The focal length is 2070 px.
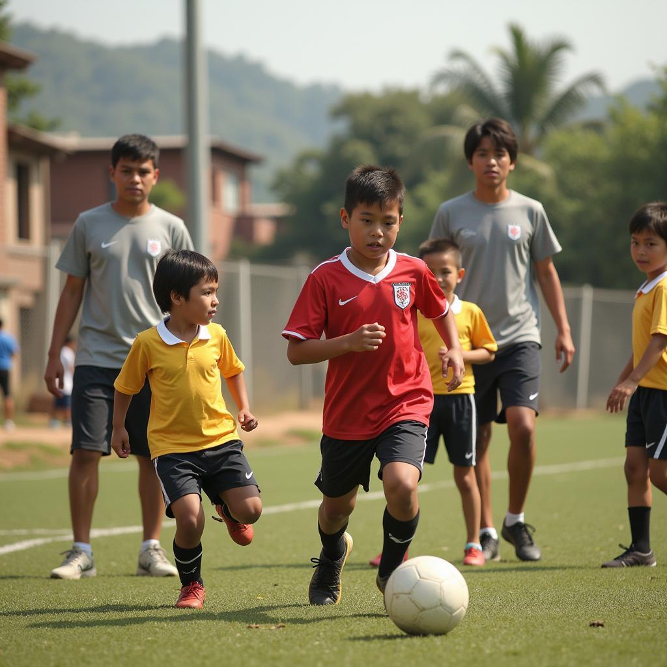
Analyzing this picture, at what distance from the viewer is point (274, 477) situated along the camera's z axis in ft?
75.0

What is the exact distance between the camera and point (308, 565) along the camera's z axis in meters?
12.2

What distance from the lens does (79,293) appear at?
12.3 meters

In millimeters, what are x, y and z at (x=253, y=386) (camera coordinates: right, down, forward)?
(-1535, 1013, 39437)

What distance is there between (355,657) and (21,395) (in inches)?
1242

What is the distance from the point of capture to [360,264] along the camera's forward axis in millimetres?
9242

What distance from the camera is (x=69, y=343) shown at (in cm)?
3794

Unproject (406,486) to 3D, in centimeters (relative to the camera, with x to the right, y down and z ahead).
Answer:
(30, 64, 859)

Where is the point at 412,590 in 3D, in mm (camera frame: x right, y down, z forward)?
(305, 990, 7961)

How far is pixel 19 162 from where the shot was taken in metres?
55.0

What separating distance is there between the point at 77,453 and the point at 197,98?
15670 mm

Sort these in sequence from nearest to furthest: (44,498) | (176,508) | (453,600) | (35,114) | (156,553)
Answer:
(453,600), (176,508), (156,553), (44,498), (35,114)

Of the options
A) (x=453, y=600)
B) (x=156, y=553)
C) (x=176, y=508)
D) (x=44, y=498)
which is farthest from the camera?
(x=44, y=498)

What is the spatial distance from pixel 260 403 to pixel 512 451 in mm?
27287

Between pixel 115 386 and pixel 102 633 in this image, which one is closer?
pixel 102 633

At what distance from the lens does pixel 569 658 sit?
22.8ft

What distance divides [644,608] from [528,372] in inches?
154

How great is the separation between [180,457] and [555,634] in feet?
8.01

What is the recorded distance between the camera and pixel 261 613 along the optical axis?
9.05 m

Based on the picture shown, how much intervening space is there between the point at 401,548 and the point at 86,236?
3943 millimetres

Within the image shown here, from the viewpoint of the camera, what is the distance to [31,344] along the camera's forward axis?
39.1 m

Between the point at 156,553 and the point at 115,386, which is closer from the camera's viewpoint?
the point at 115,386

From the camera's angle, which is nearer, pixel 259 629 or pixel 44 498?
pixel 259 629
